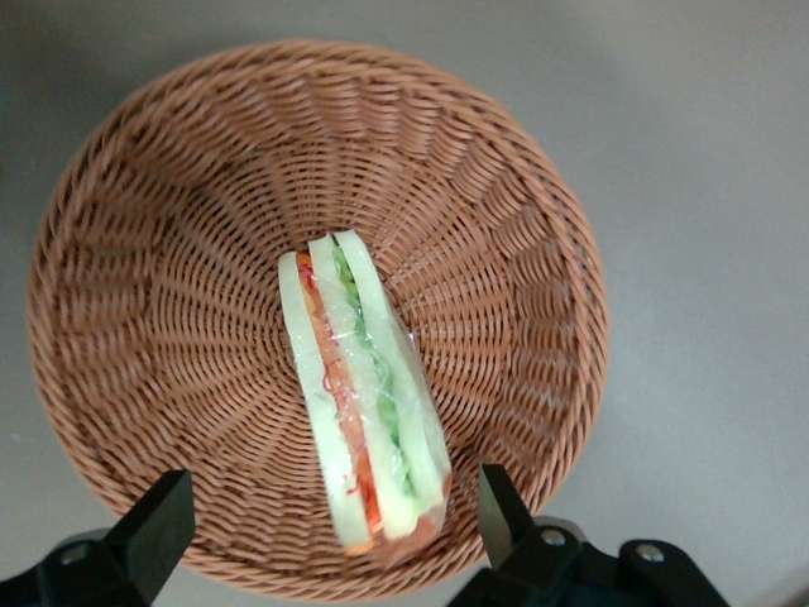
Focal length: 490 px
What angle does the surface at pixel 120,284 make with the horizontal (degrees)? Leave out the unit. 61
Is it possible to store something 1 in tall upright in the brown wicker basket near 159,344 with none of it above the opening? yes
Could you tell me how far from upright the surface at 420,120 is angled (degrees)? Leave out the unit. 31
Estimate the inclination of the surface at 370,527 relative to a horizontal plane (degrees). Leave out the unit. 8
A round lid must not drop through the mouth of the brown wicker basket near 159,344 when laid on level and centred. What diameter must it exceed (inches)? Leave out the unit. 11
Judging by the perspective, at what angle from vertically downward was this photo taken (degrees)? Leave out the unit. 11
